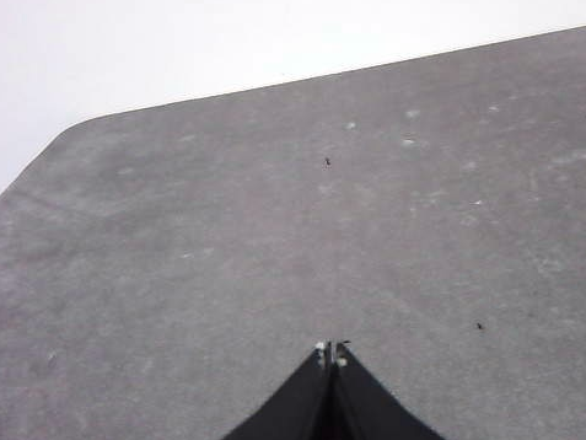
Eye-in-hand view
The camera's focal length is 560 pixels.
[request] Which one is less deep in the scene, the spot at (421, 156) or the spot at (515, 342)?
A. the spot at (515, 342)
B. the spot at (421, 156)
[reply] A. the spot at (515, 342)
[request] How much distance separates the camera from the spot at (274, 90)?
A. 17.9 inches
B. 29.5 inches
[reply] B. 29.5 inches
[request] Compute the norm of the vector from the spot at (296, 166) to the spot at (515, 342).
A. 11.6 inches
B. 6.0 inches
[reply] A. 11.6 inches
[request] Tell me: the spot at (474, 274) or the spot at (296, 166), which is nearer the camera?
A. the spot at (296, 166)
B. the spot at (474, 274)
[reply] B. the spot at (474, 274)
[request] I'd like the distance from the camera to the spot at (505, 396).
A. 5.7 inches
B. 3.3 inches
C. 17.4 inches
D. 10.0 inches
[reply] D. 10.0 inches
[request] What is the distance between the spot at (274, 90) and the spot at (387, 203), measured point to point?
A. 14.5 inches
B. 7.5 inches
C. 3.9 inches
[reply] A. 14.5 inches
